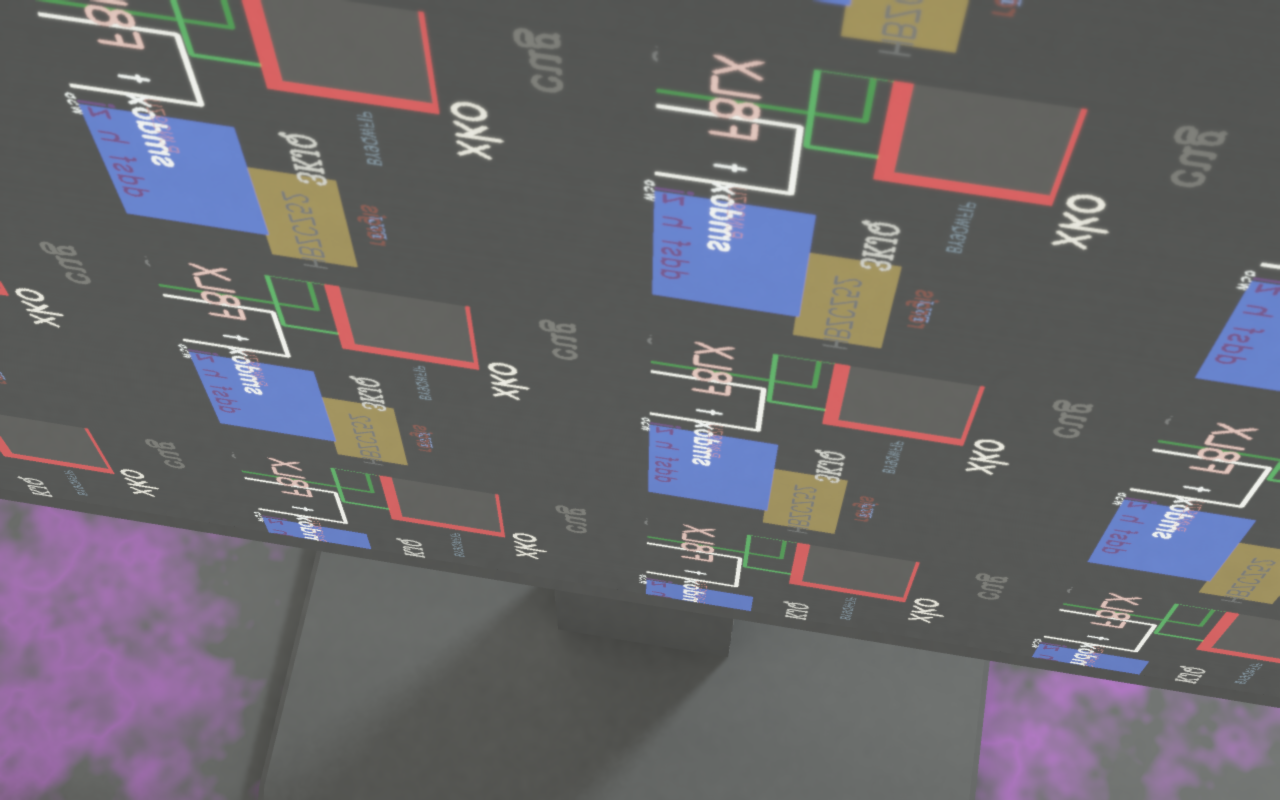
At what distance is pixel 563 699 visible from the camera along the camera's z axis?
67.5 cm

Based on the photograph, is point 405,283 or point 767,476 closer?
point 405,283

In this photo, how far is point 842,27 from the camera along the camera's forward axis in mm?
337

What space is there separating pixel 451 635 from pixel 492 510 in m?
0.13

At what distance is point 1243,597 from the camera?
53.0cm

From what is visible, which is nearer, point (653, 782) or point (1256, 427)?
point (1256, 427)

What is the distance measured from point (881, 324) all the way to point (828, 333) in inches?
0.50

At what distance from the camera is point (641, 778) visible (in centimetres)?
66.5

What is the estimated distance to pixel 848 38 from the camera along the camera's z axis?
0.34 metres

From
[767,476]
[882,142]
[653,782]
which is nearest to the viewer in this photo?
[882,142]

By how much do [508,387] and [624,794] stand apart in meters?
0.22

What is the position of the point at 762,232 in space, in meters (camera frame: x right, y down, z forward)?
(0.023, -0.031, 0.402)

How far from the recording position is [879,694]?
677 mm

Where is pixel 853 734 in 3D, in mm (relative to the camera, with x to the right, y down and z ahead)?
(67, 105, 671)

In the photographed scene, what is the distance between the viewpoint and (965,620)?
581mm

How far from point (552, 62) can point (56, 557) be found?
40.2cm

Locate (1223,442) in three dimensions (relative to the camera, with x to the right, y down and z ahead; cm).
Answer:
(12.3, 0.9, 45.1)

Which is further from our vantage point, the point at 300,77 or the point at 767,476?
the point at 767,476

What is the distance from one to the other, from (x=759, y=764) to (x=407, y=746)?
110 millimetres

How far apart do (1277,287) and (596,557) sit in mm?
243

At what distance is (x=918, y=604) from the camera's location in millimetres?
576

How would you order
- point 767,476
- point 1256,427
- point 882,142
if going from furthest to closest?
point 767,476 → point 1256,427 → point 882,142

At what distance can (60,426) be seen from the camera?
562 mm
